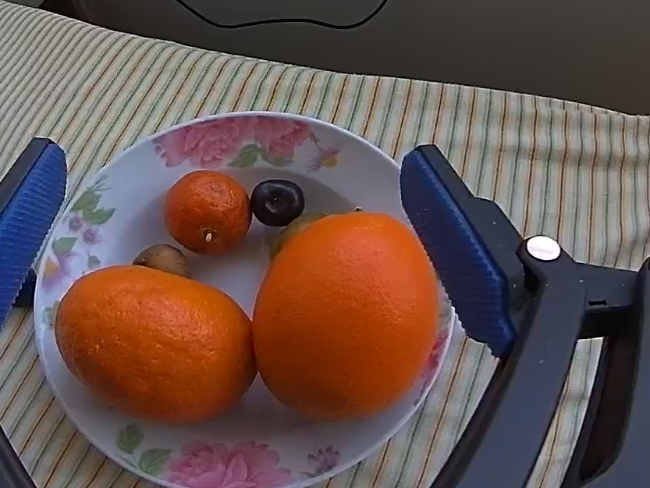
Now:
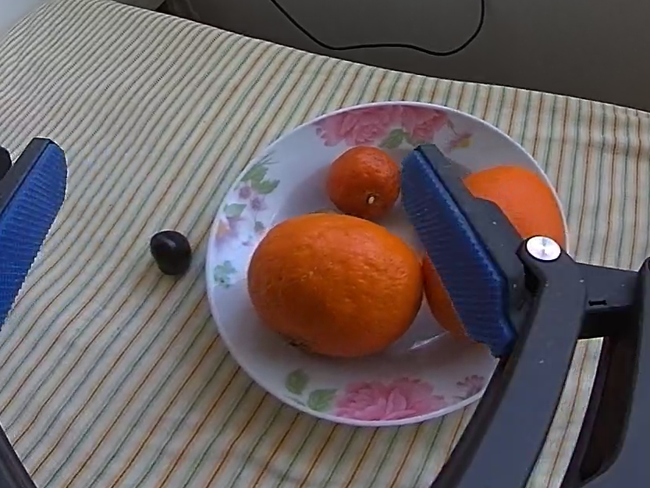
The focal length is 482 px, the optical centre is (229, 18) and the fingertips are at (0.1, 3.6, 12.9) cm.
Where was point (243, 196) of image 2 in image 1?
[73, 228]
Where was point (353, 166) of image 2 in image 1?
[184, 199]
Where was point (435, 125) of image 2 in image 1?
[296, 139]
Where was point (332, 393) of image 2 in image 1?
[166, 455]
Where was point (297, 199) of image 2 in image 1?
[136, 230]
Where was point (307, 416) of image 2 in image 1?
[143, 479]
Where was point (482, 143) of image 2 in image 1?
[355, 159]
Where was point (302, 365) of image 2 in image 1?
[134, 421]
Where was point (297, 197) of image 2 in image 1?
[136, 229]
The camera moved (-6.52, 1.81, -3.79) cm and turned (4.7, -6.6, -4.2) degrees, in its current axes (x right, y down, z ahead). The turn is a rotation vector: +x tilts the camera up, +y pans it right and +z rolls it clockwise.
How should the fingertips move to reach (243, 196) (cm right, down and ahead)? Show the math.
In image 1: (73, 228)
Lens distortion: too large to triangulate
Depth ~ 24.1 cm
Right of the camera ~ 0.7 cm
Down from the camera ~ 9.3 cm
From the fingertips = (right, down, depth) - fingertips = (0.7, 9.3, 24.1) - (0.1, 3.6, 12.9) = (0.6, 5.7, 11.2) cm
Would the fingertips close on that exact spot? no
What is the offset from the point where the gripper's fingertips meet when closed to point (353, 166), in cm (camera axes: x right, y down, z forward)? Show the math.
In image 1: (184, 199)
Lens distortion: too large to triangulate
Depth ~ 22.9 cm
Right of the camera ~ 6.2 cm
Down from the camera ~ 7.5 cm
From the fingertips = (right, down, depth) - fingertips = (6.2, 7.5, 22.9) - (0.1, 3.6, 12.9) = (6.1, 3.9, 10.0) cm
Would the fingertips close on that exact spot? no
